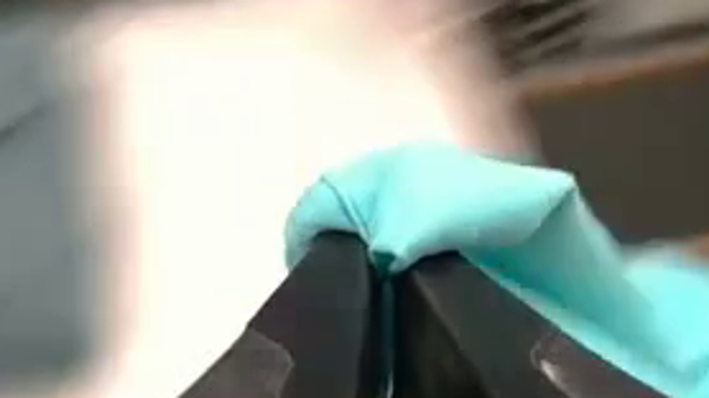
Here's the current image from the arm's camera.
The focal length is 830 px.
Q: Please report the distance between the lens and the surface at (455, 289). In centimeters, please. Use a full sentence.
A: Relative to the camera, the surface at (455, 289) sits at a depth of 8.6cm.
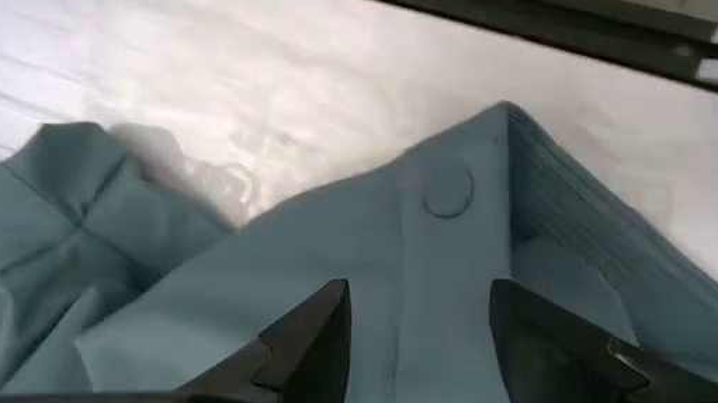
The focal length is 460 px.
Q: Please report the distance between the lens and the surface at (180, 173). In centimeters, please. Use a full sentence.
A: Relative to the camera, the surface at (180, 173) sits at a depth of 22.5cm.
